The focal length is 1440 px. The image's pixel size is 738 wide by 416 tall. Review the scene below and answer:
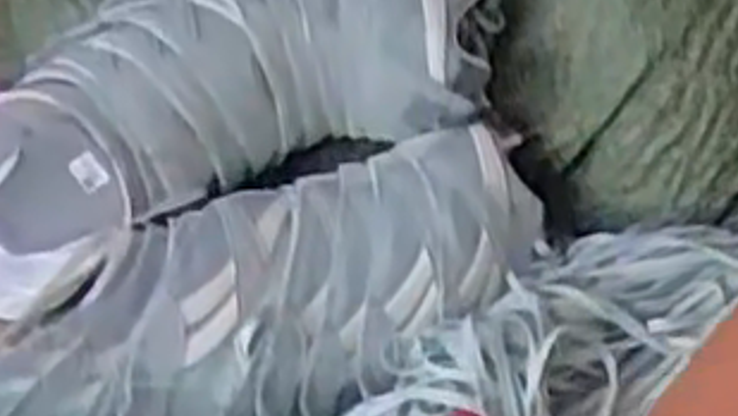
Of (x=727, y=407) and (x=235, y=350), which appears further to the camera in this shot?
(x=235, y=350)

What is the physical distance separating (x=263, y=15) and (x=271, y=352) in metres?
0.219

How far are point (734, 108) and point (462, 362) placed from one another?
0.834 feet

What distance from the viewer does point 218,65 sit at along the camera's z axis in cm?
93.7

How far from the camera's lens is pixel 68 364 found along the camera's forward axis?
888 millimetres

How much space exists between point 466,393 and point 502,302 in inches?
3.05

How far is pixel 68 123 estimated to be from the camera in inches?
38.92

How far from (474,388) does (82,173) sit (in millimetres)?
340

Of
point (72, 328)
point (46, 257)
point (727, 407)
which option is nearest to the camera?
point (727, 407)

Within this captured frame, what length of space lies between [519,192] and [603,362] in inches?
4.98

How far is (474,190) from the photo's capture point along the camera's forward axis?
37.24 inches

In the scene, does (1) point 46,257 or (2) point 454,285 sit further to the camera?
(1) point 46,257

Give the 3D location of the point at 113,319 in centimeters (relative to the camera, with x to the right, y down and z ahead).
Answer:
(-15.8, 6.9, 89.2)

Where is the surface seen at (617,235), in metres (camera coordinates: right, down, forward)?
(0.163, 0.018, 0.939)

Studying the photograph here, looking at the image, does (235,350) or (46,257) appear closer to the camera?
(235,350)

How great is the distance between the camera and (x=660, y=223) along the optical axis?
0.962 meters

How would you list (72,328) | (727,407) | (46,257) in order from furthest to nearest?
(46,257)
(72,328)
(727,407)

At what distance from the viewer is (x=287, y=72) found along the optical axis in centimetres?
95.1

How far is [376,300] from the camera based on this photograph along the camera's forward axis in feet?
3.037

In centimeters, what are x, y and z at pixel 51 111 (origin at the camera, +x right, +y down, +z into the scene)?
(-21.4, -6.5, 97.2)

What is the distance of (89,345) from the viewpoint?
889 millimetres

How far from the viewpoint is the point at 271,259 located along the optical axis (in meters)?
0.918

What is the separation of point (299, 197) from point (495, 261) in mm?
135
